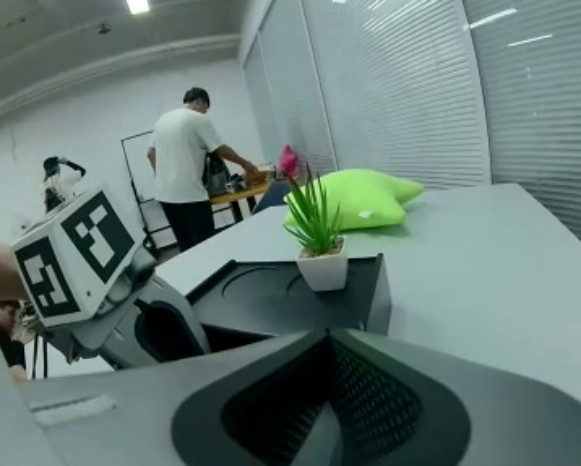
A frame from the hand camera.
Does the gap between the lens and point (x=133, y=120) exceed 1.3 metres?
yes

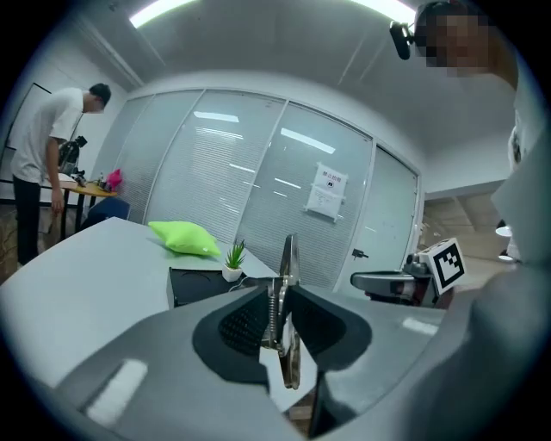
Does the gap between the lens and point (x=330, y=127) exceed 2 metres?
no

